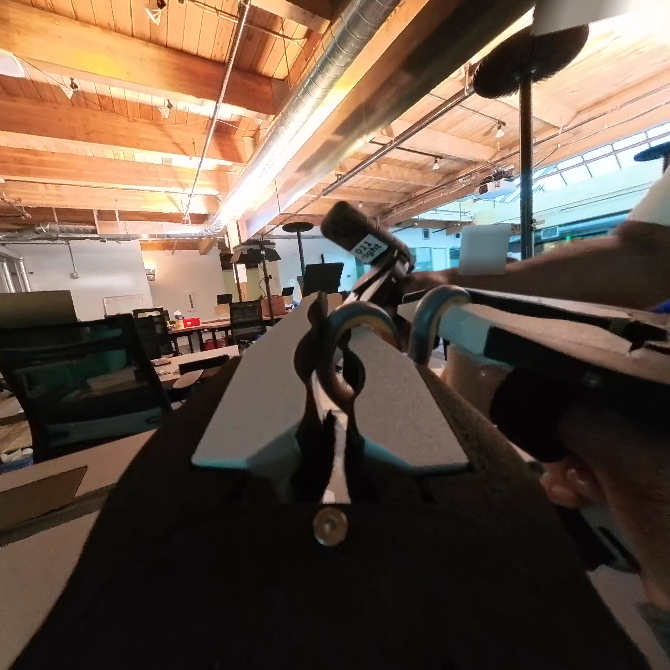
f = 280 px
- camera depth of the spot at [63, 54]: 2.28 m
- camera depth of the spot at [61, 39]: 2.27 m
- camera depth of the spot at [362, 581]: 0.04 m
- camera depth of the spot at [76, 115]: 3.24 m
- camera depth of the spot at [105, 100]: 3.19 m
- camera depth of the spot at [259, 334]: 4.14 m
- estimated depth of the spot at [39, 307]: 1.37 m
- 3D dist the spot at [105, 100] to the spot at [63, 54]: 1.07 m
